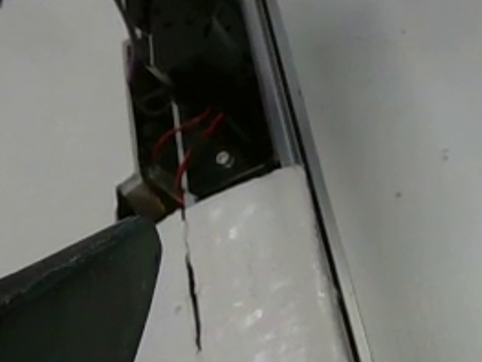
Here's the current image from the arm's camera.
does point column 143, row 257 exceed 40 cm in distance from the camera
Return a boolean.
False

hey which is further back, point column 213, row 351 or point column 371, row 2
Point column 371, row 2 is deeper.

How far is point column 367, row 41 away from point column 367, row 38?
It's about 0.4 cm.

Of point column 367, row 41 and point column 64, row 114, which has the smaller depth?
It's point column 367, row 41.

In this photo, does point column 433, row 293 lie less than 70 cm from the point the shot was taken from? Return a boolean.
True

